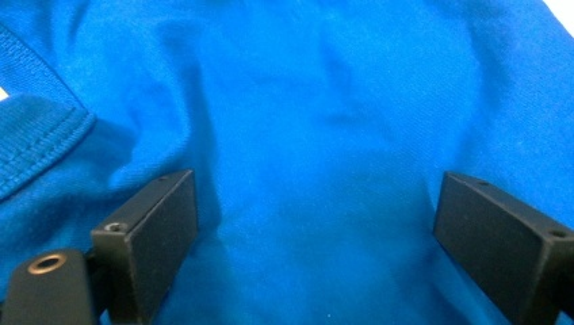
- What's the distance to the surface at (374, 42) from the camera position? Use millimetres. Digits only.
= 105
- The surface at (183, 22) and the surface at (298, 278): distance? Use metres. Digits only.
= 0.098
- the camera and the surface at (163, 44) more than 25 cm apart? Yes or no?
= No.
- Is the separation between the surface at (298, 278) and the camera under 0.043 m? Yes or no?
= No.
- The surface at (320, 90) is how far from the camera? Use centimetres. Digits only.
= 10.3
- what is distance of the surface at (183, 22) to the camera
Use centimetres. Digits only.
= 10.8
